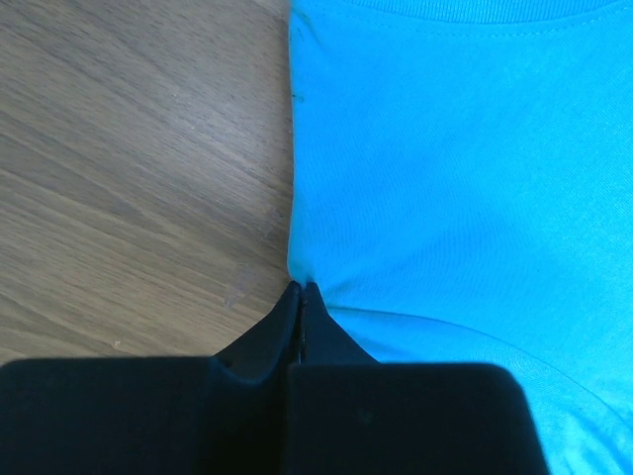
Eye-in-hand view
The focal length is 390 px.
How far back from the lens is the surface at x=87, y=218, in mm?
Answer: ~151mm
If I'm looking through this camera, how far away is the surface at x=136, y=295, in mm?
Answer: ~168mm
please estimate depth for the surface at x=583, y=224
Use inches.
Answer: ~5.7in
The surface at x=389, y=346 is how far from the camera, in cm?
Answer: ~17.2cm
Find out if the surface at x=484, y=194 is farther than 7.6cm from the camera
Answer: yes
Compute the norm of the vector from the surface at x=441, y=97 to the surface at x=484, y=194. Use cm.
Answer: ~3.9cm
